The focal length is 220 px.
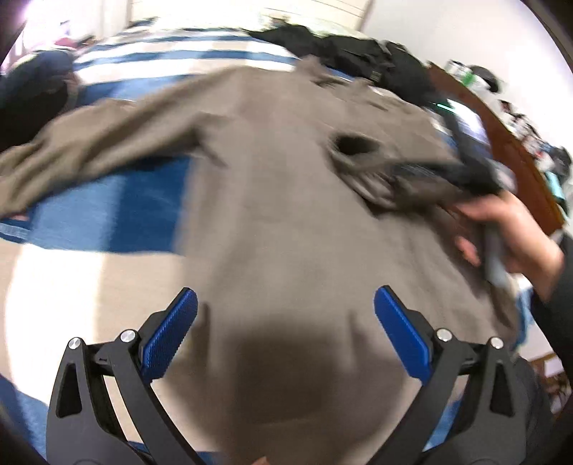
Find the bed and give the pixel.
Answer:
(90,215)

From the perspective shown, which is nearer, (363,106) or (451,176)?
(451,176)

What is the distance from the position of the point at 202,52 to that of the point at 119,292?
77.6 centimetres

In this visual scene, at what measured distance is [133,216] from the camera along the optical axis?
0.571 ft

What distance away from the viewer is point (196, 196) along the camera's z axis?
0.196 meters

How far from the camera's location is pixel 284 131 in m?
0.258

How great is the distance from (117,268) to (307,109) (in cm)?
33.4

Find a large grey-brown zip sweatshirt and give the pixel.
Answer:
(272, 200)

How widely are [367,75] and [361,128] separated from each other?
18.14 inches

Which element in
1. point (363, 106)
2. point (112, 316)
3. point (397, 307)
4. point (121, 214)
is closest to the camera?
point (397, 307)

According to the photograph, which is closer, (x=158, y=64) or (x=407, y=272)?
(x=407, y=272)

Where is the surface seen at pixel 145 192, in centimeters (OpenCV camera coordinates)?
(-14.4, -3.9, 18.9)

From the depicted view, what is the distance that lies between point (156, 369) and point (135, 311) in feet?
0.335

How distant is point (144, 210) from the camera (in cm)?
18.0

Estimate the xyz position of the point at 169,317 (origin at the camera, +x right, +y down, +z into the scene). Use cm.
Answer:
(-5.1, 3.9, 8.1)

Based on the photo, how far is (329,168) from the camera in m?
0.229

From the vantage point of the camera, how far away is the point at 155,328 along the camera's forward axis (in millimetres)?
72

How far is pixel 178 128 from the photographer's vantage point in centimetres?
21.9

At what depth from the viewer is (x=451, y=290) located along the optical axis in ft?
0.640
